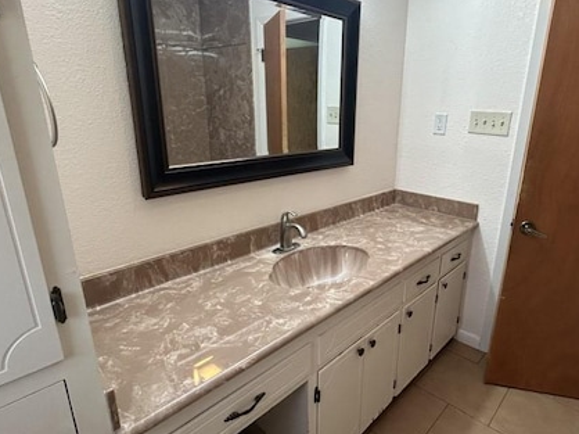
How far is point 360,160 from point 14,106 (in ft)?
5.10

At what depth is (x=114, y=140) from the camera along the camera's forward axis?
112cm

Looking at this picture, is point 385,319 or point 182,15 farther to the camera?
point 385,319

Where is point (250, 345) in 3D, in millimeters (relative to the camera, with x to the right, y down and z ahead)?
(-90, 329, 934)

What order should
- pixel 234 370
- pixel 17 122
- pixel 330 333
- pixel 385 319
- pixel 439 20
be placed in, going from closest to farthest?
pixel 17 122
pixel 234 370
pixel 330 333
pixel 385 319
pixel 439 20

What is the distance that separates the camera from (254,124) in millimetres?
1387

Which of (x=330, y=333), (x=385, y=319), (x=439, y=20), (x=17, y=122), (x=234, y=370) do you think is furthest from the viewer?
(x=439, y=20)

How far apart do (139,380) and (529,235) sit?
1.58 metres

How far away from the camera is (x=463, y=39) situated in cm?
170

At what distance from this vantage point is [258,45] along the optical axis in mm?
1322

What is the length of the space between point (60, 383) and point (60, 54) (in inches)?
31.5

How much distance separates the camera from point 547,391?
164 cm

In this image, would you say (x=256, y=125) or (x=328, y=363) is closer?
(x=328, y=363)

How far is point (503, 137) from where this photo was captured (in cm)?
165

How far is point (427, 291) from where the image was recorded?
62.2 inches

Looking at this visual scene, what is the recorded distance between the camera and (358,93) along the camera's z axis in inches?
69.0

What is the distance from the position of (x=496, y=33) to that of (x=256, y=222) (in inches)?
56.8

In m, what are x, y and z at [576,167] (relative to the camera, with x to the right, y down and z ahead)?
(1.20, -0.21, 1.32)

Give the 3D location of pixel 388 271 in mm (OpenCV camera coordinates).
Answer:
(382, 203, 1296)

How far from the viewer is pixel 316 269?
1.58 meters

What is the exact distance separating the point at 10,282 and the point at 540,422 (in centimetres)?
200

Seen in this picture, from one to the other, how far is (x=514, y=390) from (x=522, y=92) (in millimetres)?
1489

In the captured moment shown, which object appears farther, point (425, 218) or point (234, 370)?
point (425, 218)
